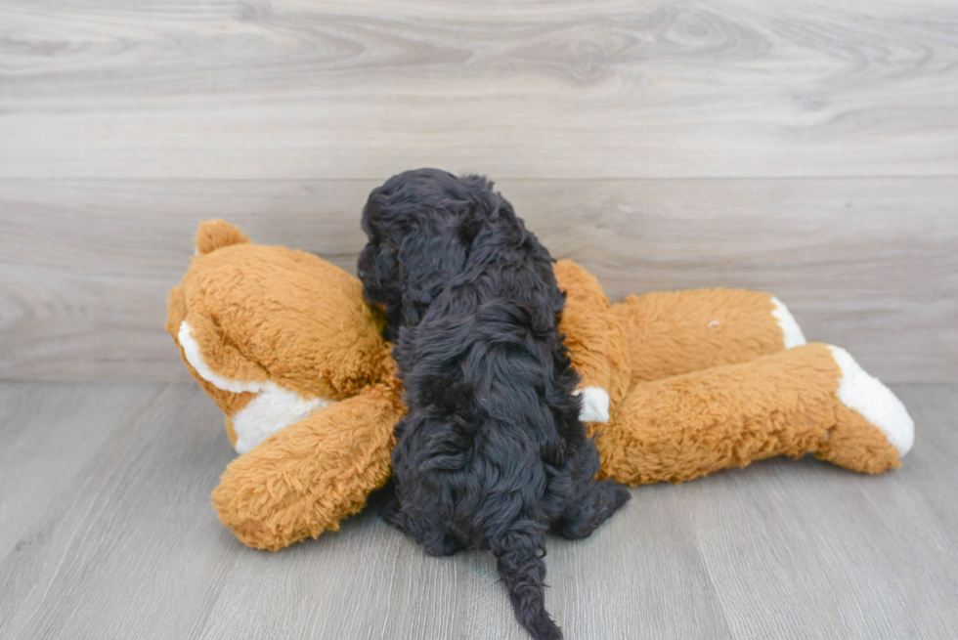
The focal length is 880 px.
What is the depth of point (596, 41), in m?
0.73
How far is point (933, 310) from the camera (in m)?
0.80
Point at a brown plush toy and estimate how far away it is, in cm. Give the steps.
Pixel: (624, 362)
Endpoints: (190, 367), (899, 403)
Apparent size = √((899 - 190)² + (403 - 367)²) = 710 px
Real size ≈ 53.0 cm
Depth = focal length × real size / apparent size = 880 × 53.0 / 710 = 65.7 cm
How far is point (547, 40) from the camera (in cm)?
72.7
